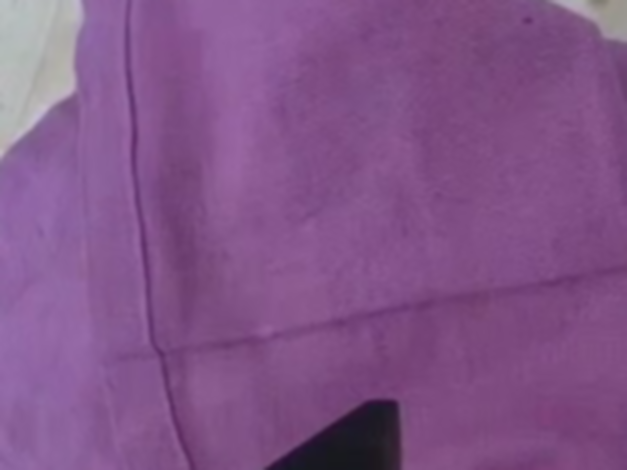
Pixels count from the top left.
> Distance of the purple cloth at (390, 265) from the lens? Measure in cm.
16.6
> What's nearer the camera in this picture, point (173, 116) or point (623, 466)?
point (623, 466)
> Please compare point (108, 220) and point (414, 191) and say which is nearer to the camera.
point (414, 191)
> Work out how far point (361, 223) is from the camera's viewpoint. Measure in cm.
16.7
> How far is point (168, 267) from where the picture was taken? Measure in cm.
18.6
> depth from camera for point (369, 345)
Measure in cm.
17.1
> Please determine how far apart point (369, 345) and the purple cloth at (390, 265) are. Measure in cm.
1.7
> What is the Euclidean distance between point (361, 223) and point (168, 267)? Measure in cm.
4.4
